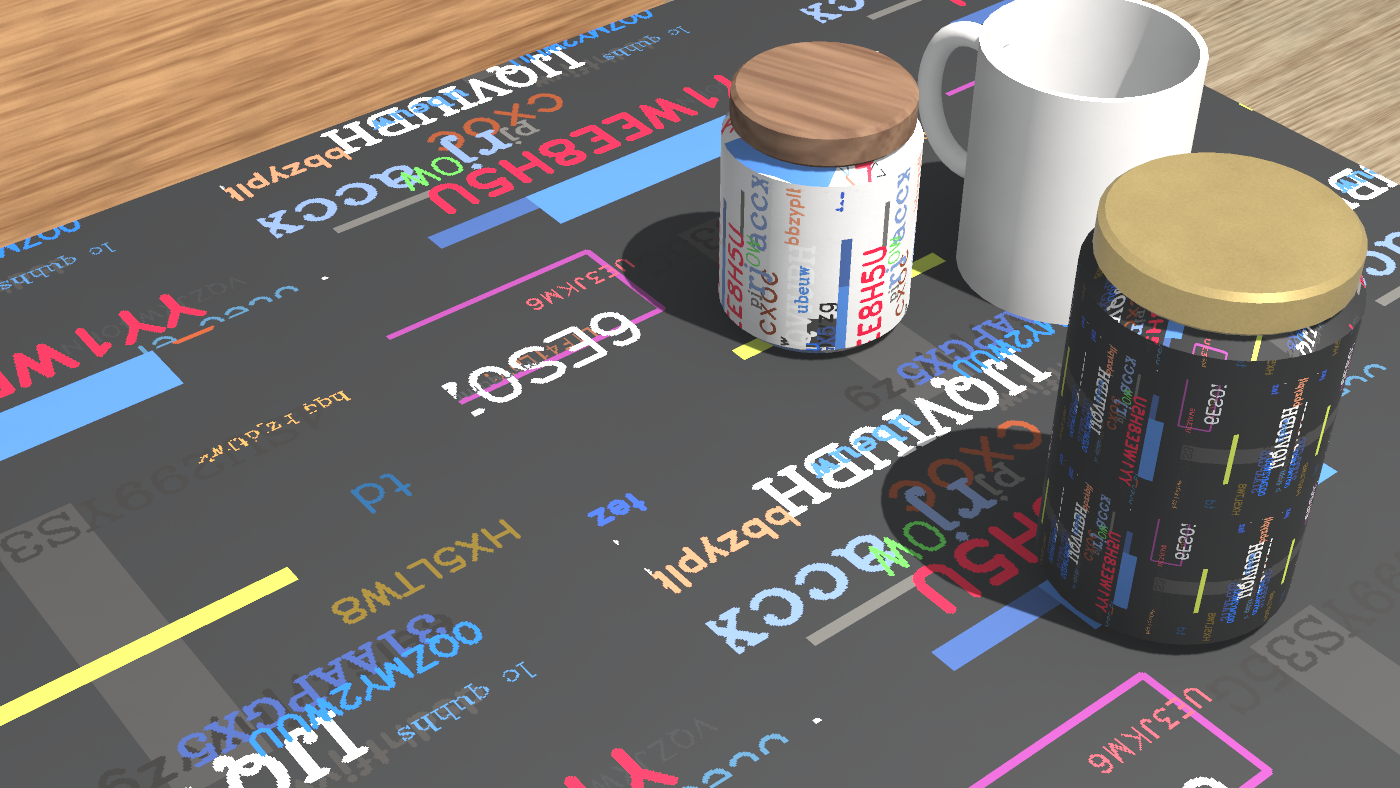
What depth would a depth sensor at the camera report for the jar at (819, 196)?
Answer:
71.6 cm
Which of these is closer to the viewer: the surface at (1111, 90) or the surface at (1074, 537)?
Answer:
The surface at (1074, 537)
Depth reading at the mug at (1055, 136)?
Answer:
73.3 cm
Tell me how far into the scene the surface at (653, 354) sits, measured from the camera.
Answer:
76.7 cm
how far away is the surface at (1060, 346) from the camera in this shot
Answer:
77.2 cm
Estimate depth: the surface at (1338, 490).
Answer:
70.8 cm
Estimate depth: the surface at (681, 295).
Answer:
79.7 cm
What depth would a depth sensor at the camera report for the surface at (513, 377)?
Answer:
75.5 cm
